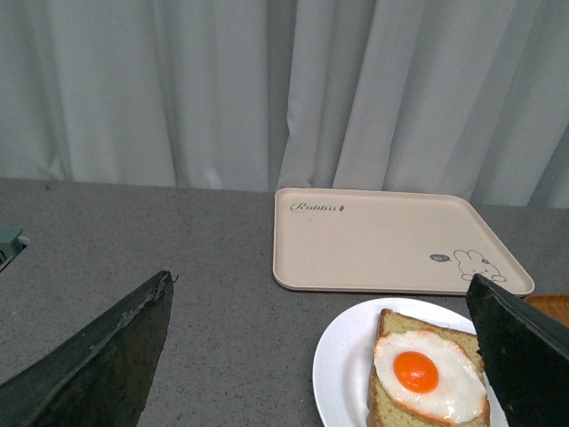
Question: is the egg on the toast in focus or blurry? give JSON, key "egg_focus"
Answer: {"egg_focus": "in focus"}

Question: Which one is closer up, the point at <475, 173> or the point at <54, 307>?
Answer: the point at <54, 307>

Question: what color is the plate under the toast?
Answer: The plate is white.

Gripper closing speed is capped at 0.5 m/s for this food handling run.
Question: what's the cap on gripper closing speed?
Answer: 0.5 m/s

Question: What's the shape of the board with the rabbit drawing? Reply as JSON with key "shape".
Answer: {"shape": "rectangle with rounded corners"}

